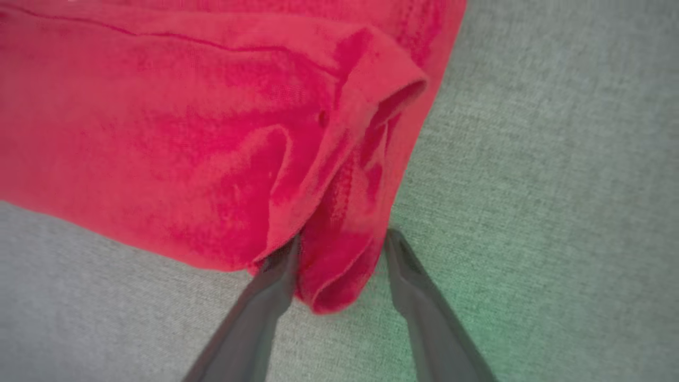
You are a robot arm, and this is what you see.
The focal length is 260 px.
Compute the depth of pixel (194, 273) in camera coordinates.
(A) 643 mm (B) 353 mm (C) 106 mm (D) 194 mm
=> (C) 106 mm
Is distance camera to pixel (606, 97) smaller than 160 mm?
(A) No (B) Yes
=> (B) Yes
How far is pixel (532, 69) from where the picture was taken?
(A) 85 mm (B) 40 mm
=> (A) 85 mm
